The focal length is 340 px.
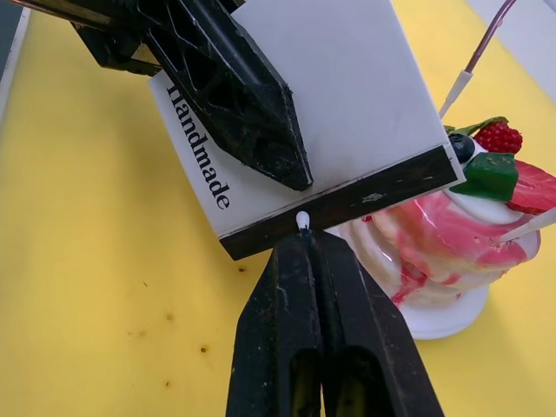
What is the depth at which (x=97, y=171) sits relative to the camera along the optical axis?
0.20 metres

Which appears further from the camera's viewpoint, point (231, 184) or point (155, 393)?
point (155, 393)

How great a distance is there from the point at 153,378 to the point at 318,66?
0.468 feet

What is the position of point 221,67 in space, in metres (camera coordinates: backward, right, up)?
(-0.096, -0.015, 0.041)

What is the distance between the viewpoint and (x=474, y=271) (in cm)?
14.9

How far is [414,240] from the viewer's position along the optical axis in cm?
15.3

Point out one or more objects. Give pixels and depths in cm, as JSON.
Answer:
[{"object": "match", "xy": [302, 219], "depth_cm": 10.8}, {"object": "matchbox", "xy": [304, 121], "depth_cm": 10.4}, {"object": "black strip", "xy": [347, 206], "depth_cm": 10.8}]

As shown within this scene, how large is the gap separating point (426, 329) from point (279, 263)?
0.475 feet

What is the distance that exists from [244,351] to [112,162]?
177 mm

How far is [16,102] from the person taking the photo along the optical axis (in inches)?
8.26

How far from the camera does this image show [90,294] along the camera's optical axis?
16.0 cm

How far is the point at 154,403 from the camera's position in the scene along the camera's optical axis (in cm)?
14.4

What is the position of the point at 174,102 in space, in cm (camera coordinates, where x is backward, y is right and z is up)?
(-11.2, -3.3, 3.6)

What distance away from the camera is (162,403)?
0.14m

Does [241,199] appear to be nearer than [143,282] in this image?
Yes

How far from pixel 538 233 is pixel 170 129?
0.547ft

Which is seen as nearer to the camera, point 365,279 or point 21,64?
point 365,279

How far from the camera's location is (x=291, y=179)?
0.342ft
